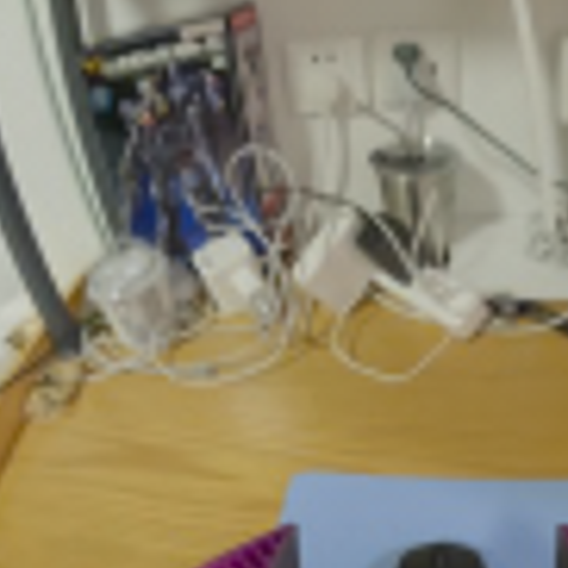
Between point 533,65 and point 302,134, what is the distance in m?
0.277

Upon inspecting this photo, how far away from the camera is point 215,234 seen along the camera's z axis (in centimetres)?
63.0

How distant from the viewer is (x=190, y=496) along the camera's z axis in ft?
1.374

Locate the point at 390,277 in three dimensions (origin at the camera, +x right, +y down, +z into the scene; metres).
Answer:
(0.104, -0.007, 0.534)

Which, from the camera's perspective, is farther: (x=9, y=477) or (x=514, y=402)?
(x=9, y=477)

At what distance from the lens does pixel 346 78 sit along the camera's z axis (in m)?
0.561

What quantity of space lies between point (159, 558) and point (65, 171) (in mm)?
542

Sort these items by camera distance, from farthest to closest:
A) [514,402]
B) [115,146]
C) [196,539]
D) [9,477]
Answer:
[115,146], [9,477], [514,402], [196,539]

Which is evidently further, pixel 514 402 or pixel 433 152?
pixel 433 152

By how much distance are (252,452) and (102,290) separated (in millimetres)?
240

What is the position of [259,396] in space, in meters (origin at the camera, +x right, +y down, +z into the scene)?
(-0.025, 0.101, 0.495)

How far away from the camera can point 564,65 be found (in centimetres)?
44.6

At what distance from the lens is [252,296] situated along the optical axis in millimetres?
559

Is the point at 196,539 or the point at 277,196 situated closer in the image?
the point at 196,539

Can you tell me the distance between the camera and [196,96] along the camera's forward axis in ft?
1.776

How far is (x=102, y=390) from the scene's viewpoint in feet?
1.811

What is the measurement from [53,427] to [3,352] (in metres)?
0.260

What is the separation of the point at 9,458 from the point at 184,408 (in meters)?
0.212

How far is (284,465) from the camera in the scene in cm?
42.5

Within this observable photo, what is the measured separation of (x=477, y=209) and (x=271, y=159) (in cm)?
24.7

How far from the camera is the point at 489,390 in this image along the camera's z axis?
434mm

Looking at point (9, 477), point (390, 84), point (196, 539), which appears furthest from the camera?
point (390, 84)

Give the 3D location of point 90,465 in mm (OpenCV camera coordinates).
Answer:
(-189, 161, 470)
